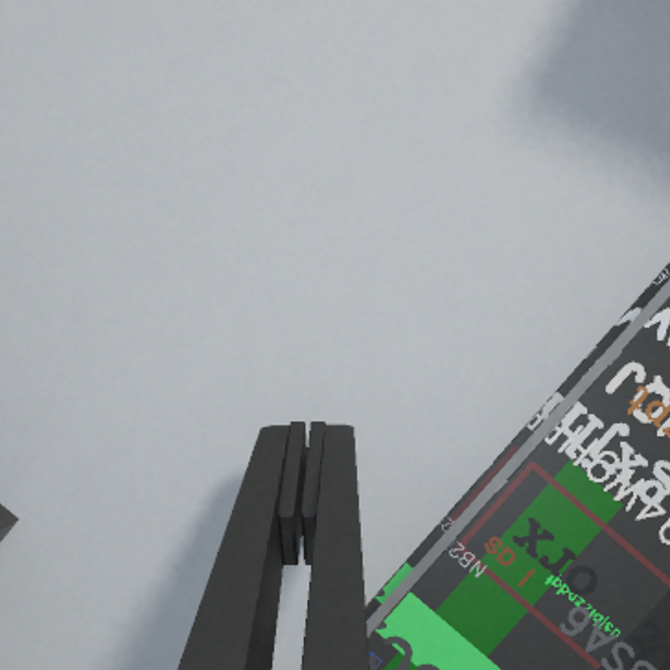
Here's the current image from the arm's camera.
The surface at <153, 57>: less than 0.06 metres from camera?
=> no
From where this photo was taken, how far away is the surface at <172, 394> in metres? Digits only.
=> 0.125
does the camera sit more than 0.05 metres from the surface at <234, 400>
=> yes
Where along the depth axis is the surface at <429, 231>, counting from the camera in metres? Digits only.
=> 0.122
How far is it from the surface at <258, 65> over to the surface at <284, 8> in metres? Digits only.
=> 0.010
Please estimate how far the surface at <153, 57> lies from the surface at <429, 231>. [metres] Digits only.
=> 0.051
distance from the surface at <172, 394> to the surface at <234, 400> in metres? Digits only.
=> 0.010
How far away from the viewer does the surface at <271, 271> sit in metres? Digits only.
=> 0.123
